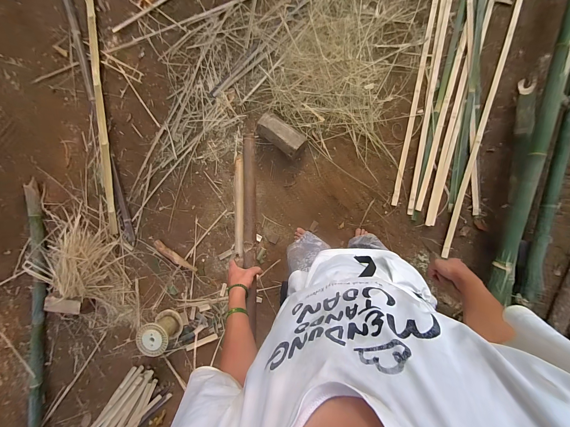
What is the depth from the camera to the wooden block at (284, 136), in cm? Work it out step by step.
Edges: (260, 117), (303, 148)
True size across the line of sight: about 30.8 cm
Size in pixels = sqrt((303 - 260)^2 + (148 - 117)^2) = 53 px
Focal length: about 240 px
Depth = focal length * true size / size in pixels = 240 * 30.8 / 53 = 139.5 cm
